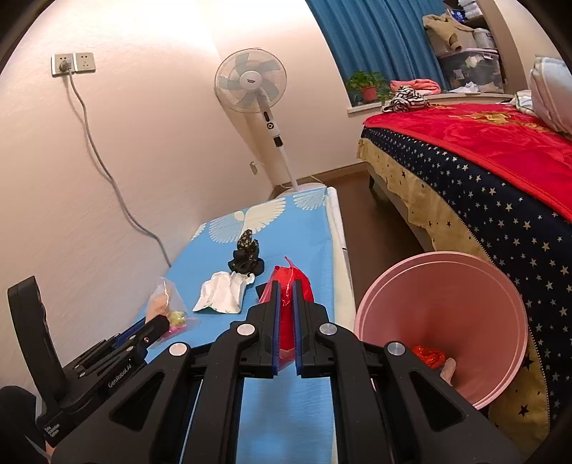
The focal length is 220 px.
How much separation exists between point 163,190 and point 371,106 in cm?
149.8

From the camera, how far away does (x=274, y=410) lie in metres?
0.18

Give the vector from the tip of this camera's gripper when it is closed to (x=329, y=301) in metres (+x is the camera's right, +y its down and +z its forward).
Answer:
(0.056, 0.051, 0.148)

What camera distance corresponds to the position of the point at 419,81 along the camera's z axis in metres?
1.16

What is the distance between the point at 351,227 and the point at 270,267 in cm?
75.8

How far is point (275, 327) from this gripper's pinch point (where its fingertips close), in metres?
0.04

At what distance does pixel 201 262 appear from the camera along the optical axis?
0.53m

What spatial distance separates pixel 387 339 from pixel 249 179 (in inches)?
46.84

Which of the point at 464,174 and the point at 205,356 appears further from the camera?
the point at 464,174

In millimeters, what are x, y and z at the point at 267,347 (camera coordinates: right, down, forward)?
(-7, 41, 72)

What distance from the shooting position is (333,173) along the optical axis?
1.63 meters

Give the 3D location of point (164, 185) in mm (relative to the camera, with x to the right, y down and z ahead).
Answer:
(-385, -156, 611)

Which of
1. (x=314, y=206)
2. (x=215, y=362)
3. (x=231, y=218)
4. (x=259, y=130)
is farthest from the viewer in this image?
(x=259, y=130)

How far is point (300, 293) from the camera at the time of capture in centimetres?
10.8

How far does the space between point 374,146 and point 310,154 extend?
76.4cm

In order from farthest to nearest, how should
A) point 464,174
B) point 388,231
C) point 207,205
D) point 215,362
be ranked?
1. point 388,231
2. point 207,205
3. point 464,174
4. point 215,362

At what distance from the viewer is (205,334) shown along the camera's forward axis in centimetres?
31.7

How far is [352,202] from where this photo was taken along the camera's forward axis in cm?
127.2

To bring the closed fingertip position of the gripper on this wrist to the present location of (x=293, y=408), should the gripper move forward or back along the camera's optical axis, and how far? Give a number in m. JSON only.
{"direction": "forward", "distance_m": 0.045}

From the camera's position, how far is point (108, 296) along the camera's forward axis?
13.86 inches

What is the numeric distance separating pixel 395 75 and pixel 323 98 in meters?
1.06

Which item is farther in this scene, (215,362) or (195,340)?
(195,340)

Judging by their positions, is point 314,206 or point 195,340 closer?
point 195,340

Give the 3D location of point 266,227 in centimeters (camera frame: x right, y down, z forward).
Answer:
(-5.0, -1.8, 56.5)

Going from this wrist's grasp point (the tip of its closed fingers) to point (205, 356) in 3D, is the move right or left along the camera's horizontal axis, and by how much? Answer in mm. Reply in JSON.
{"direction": "left", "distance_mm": 31}

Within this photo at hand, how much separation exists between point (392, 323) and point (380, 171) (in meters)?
0.72

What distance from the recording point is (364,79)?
136.8cm
